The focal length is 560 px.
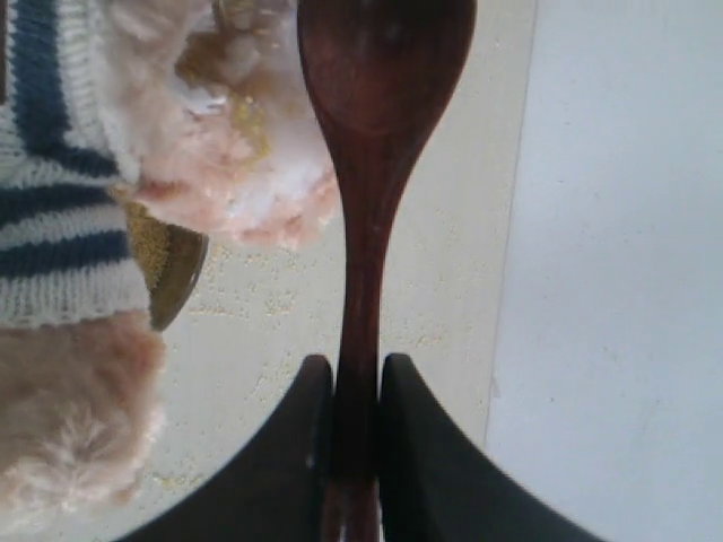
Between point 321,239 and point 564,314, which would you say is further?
point 564,314

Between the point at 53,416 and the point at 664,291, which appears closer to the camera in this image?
the point at 53,416

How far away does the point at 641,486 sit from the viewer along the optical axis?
1.545 feet

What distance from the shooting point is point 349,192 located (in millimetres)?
108

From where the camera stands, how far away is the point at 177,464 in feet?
1.139

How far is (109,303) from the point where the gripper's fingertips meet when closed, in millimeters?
65

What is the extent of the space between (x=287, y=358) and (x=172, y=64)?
0.301 meters

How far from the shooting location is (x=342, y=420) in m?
0.104

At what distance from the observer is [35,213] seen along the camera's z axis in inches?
5.01

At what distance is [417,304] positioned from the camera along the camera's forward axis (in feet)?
1.563

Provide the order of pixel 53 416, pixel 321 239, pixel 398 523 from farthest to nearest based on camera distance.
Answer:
pixel 321 239
pixel 53 416
pixel 398 523

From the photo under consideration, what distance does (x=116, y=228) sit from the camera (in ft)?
0.469

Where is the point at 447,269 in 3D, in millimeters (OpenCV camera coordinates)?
(79, 20, 496)

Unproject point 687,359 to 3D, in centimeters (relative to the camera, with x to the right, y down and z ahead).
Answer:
(25.4, 8.7, 43.5)

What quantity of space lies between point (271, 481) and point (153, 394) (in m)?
0.074

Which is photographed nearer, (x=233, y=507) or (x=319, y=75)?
(x=233, y=507)

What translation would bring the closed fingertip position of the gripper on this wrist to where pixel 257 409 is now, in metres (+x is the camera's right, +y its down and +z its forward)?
(-0.069, 0.079, 0.261)

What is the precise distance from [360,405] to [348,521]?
0.020m

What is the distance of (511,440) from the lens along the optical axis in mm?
569

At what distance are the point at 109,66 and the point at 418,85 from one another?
62 millimetres

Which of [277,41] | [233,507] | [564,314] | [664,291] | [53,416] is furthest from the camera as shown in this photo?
[564,314]

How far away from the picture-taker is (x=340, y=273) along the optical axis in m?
0.411

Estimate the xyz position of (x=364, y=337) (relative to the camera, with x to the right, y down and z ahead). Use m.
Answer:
(0.001, 0.017, 0.105)

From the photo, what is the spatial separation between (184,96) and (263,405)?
0.302m

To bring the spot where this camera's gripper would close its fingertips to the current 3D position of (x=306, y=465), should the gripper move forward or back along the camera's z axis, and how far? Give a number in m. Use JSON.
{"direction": "back", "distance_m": 0.043}

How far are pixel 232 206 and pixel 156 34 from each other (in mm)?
54

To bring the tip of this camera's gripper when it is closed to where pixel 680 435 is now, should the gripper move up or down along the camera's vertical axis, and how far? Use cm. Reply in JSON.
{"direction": "down", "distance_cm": 11.7}
